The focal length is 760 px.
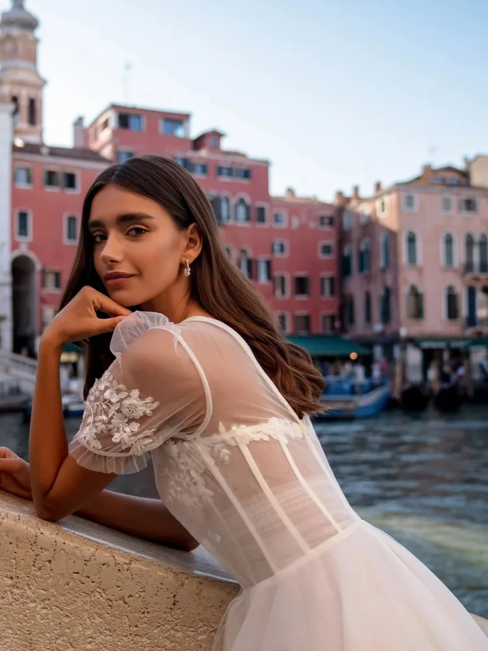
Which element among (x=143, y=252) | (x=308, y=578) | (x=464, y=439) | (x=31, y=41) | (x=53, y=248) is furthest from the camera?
(x=31, y=41)

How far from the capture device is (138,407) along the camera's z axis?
100 centimetres

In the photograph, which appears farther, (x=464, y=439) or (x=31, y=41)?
(x=31, y=41)

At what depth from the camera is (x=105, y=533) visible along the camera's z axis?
3.76 ft

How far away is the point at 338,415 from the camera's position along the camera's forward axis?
16.2 metres

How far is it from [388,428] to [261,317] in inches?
561

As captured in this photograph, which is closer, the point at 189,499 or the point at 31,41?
the point at 189,499

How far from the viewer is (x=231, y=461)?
39.5 inches

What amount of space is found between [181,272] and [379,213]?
26434 mm

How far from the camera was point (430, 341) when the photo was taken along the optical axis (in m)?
25.6

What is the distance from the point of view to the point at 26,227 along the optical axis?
23.4 metres

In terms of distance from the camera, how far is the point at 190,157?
84.5 feet

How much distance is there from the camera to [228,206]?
26.4m

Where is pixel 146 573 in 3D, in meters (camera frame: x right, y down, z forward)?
(-0.13, 0.34, 1.04)

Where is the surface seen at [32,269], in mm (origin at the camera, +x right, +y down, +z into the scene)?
(-6638, -1744, 23766)

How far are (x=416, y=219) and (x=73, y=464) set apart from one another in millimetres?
26340

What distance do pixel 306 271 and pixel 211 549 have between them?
27.4m

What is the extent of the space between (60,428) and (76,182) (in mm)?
23851

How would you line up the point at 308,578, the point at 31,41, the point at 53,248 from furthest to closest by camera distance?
1. the point at 31,41
2. the point at 53,248
3. the point at 308,578

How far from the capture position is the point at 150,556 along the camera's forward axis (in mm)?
1092

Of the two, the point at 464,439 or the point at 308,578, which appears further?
the point at 464,439

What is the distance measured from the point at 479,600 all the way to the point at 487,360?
23213 millimetres

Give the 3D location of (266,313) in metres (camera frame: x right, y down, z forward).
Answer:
(0.04, -0.02, 1.20)
